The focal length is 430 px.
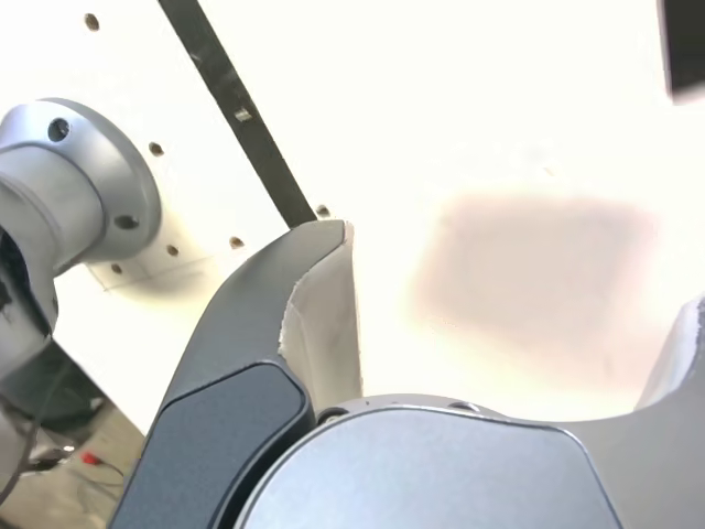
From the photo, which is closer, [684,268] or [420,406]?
[420,406]

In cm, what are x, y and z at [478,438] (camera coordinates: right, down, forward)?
(1.7, 2.3, 5.6)

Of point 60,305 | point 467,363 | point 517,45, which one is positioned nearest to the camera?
point 517,45

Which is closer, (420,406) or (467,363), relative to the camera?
(420,406)

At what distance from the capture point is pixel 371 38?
7.35 inches

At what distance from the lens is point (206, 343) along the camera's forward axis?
8.0 centimetres

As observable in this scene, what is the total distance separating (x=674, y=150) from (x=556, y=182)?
0.046m

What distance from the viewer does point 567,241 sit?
21.4 cm

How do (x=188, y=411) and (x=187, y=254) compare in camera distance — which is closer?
(x=188, y=411)

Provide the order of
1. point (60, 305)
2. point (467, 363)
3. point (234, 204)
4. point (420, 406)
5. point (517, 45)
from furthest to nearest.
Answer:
point (60, 305) → point (467, 363) → point (234, 204) → point (517, 45) → point (420, 406)

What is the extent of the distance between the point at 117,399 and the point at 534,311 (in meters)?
0.387

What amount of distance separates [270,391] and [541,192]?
0.180 metres

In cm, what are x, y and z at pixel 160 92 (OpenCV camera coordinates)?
(-10.0, -9.2, 22.6)

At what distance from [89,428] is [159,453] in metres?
0.978

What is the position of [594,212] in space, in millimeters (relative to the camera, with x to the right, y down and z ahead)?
(117, -25, 203)

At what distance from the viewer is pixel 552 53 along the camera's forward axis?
17.3cm

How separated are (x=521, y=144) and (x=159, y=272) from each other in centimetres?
24.6

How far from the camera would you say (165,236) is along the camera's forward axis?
0.923ft

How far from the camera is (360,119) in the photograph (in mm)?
208

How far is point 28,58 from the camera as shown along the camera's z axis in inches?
9.28

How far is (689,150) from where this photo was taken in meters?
0.179

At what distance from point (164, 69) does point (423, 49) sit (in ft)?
0.432

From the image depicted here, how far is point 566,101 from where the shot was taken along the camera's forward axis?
0.181m
